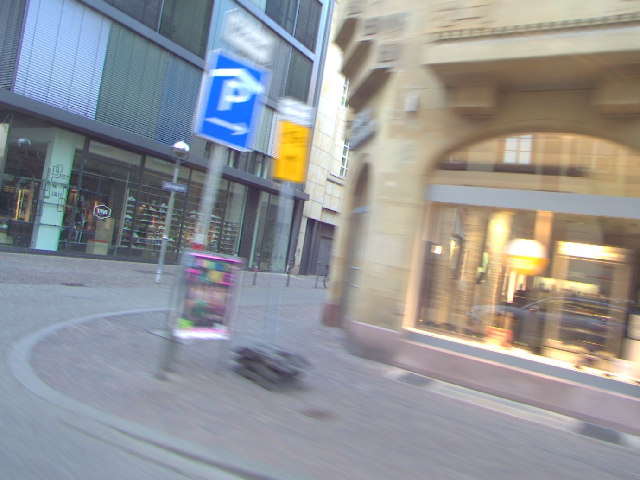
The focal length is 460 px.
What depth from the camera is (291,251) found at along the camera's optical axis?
24147mm

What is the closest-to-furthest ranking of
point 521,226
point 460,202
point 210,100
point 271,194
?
point 210,100 < point 460,202 < point 521,226 < point 271,194

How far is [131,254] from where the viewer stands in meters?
16.9

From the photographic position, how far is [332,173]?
1068 inches

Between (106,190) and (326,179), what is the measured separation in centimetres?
1200

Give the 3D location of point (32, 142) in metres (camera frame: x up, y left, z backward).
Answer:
(3.05, 9.26, -15.79)

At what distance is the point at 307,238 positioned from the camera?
25.8 meters

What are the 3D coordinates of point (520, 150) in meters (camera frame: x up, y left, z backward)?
(1.35, -3.15, -6.93)

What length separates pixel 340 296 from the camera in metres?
8.83

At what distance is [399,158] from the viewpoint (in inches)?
264

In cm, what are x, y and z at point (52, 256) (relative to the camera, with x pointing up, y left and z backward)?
(-49, 809, -1474)

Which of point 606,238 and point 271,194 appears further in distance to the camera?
point 271,194

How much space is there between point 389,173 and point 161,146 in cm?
1191

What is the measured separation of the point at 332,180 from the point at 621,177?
66.0 ft

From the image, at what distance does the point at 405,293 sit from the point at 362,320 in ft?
2.52

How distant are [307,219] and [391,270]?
18.6 meters

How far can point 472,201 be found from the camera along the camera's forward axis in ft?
20.5

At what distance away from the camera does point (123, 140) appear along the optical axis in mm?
15452

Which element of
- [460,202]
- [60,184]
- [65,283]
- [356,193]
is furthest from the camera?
[60,184]

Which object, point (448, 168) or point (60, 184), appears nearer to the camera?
point (448, 168)

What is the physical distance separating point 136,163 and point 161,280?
6.03m

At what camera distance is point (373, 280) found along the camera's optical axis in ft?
22.1

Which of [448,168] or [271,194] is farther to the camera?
[271,194]
